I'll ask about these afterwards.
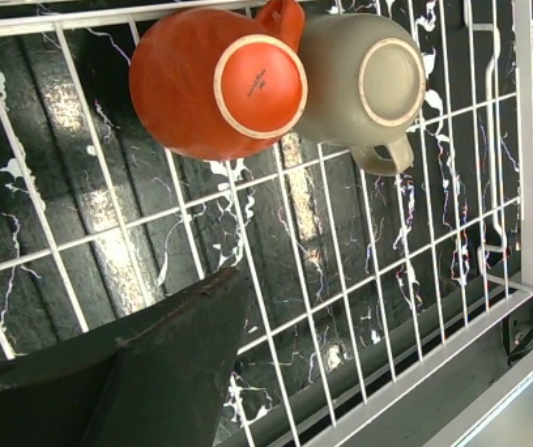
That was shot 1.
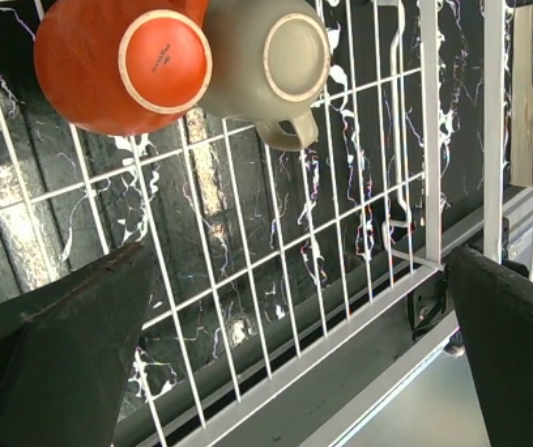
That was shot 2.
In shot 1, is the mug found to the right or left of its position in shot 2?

right

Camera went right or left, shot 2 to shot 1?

left

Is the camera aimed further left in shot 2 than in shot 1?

no

